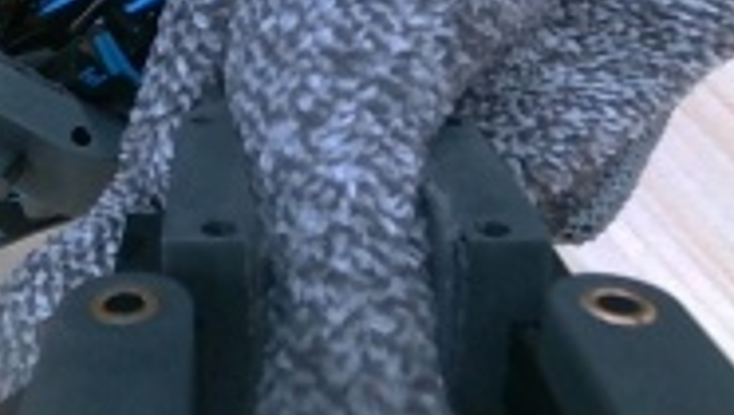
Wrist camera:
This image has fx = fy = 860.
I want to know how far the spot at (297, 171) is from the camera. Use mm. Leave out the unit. 88
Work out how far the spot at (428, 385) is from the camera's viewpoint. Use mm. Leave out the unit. 85
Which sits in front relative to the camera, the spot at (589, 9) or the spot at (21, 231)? spot at (589, 9)
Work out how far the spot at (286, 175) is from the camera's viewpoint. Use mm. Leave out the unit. 88
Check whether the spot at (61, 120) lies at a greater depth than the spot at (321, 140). Yes.
